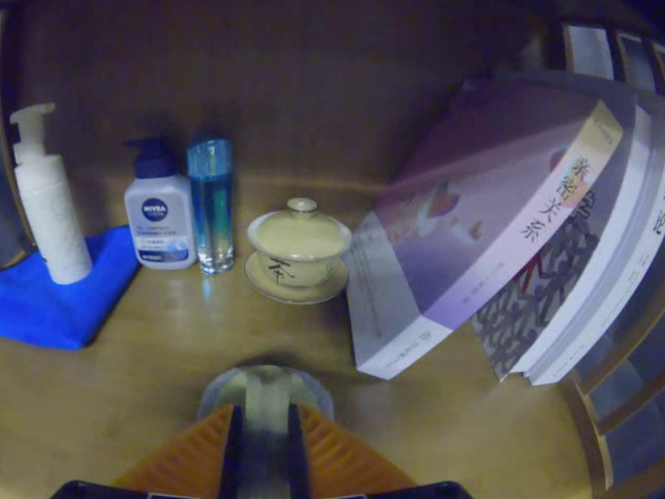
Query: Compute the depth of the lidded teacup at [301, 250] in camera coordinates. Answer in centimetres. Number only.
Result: 23.8
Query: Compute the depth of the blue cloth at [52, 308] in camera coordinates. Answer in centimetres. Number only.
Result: 18.7
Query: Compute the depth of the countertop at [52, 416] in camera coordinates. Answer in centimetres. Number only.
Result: 13.0
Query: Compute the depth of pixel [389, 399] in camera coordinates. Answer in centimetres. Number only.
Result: 19.7
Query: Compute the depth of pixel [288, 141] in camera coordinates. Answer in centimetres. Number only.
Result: 26.5
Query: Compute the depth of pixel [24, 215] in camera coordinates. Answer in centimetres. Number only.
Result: 24.5
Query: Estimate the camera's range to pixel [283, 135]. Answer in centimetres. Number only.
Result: 26.2
